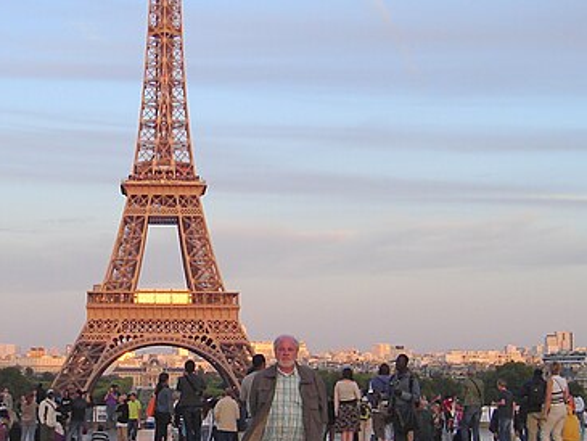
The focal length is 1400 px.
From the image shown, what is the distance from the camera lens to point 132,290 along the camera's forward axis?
73281 mm

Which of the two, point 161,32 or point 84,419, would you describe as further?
point 161,32

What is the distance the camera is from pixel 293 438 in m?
10.9

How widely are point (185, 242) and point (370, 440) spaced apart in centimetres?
4839

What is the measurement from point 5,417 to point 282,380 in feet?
70.6

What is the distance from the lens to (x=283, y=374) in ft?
36.6

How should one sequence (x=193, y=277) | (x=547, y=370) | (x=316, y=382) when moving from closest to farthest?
(x=316, y=382)
(x=547, y=370)
(x=193, y=277)

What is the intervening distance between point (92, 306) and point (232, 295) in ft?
24.2

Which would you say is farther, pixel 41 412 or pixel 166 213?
pixel 166 213

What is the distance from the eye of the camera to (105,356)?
71331 mm

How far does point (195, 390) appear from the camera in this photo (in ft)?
79.1

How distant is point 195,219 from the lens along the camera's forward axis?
75.0 meters

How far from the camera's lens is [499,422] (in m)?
26.1

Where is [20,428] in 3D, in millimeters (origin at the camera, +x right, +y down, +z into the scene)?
(-5819, 4437, 29709)

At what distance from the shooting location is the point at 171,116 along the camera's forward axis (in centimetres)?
7616

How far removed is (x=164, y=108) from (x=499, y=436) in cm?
5229

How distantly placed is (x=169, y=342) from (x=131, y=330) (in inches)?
85.7

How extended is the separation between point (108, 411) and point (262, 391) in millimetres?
22863

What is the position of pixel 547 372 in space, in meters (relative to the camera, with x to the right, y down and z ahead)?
(4.06, 2.43, 22.81)

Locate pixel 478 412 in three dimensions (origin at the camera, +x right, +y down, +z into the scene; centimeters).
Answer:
(321, 334, 2470)

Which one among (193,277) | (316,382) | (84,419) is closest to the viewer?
(316,382)

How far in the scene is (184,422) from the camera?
81.6ft
